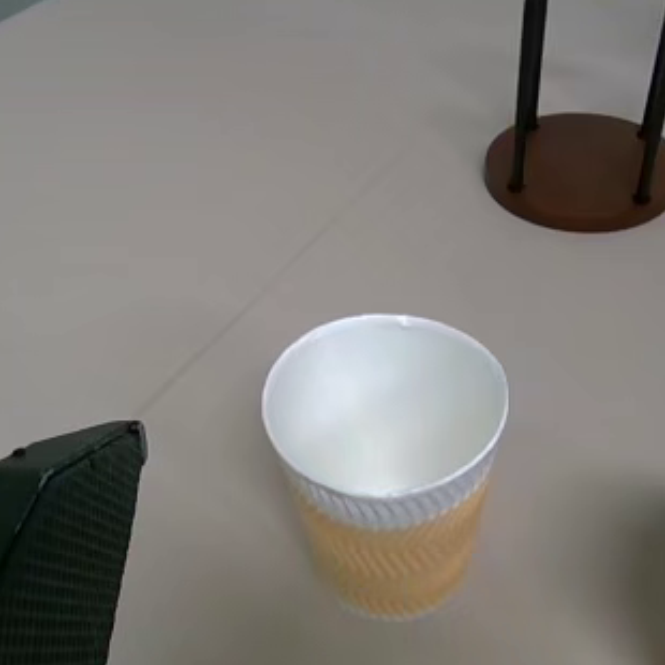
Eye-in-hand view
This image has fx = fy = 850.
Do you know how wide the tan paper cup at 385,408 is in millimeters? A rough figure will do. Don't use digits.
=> Sixty-four millimetres
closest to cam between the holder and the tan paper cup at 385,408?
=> The tan paper cup
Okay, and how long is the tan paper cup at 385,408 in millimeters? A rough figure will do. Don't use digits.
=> Ninety-two millimetres
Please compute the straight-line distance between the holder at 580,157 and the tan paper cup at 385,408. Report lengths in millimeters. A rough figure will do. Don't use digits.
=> Two hundred forty-three millimetres
